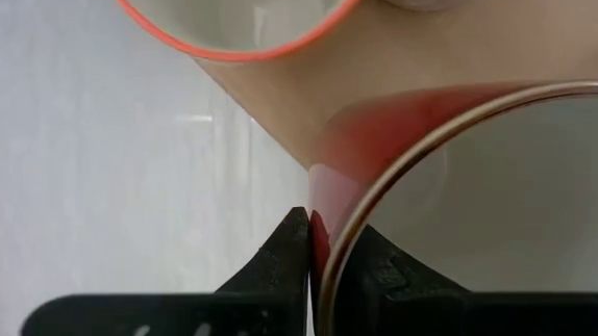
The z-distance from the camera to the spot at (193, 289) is 383 millimeters.
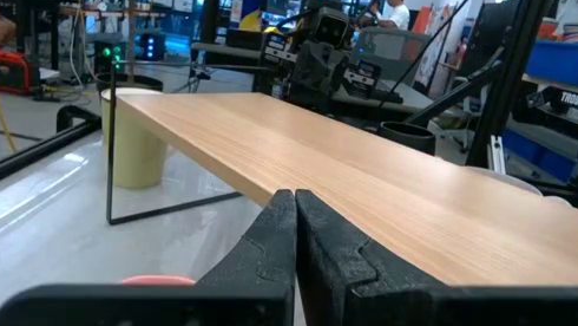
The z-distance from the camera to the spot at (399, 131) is 669 millimeters.
